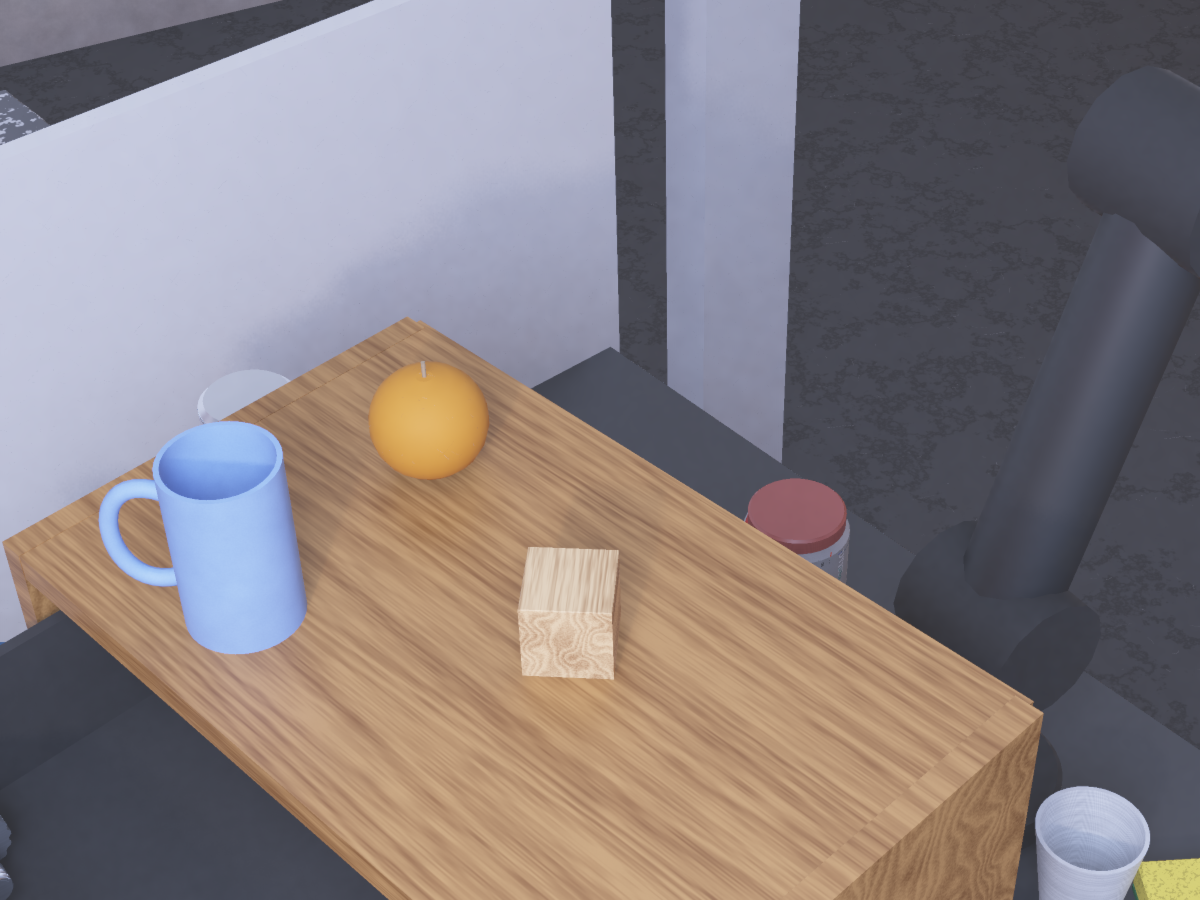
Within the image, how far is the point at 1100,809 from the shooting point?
144.7cm

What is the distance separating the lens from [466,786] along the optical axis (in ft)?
3.270

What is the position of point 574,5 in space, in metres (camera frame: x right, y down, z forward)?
(-0.022, -0.386, 1.746)

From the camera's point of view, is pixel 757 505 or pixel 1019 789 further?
pixel 757 505

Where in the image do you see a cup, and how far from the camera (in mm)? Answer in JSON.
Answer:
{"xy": [1089, 844], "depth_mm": 1466}

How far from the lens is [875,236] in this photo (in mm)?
3748

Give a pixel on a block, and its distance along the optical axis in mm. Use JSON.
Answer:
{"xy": [570, 613], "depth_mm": 1022}

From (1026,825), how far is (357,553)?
24.09 inches

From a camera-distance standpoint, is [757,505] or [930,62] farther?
[930,62]

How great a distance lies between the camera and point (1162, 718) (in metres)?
2.802

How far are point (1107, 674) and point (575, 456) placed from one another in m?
1.860

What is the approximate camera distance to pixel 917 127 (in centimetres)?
404.7

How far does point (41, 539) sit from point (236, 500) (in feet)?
0.646

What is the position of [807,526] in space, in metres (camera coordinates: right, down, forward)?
(0.162, 0.060, 1.574)

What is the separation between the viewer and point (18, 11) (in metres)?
4.292

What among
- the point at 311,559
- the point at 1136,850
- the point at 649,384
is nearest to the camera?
the point at 311,559

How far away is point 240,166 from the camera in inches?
62.69

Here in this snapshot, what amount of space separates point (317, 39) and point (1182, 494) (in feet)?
6.525

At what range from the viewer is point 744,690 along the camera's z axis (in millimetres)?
1042
